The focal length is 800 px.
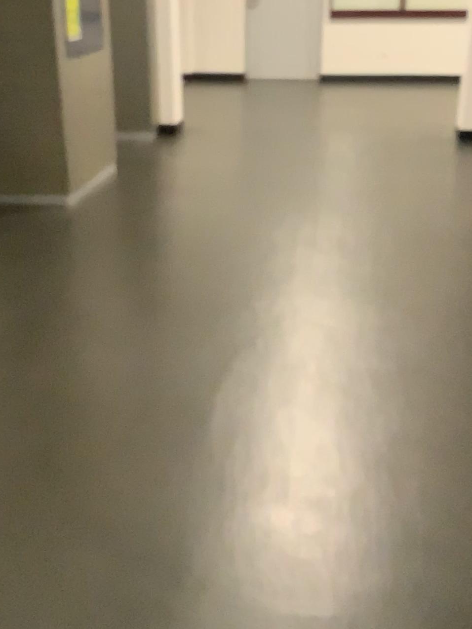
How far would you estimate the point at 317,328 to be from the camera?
3.30 metres

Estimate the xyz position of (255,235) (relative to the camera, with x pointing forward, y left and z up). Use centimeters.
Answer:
(439, -10, 44)

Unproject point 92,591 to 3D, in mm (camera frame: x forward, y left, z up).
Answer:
(1934, 342, -655)

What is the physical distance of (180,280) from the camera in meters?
3.81

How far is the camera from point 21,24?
4.58m

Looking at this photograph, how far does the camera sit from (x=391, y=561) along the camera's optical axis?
203 cm

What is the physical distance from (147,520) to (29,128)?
3224mm

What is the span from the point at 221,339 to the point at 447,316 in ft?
3.20

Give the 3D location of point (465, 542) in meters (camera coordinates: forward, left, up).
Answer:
(2.10, -0.59, -0.59)

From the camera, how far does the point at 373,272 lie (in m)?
3.86

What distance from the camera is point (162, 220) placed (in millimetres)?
4660

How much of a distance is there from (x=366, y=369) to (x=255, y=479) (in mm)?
803

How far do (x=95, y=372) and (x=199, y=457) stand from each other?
2.25 feet

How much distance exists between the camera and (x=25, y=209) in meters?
4.83

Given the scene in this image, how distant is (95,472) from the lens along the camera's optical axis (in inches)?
93.5

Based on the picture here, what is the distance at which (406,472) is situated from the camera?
2382 millimetres

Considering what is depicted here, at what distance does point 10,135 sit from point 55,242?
0.92 metres
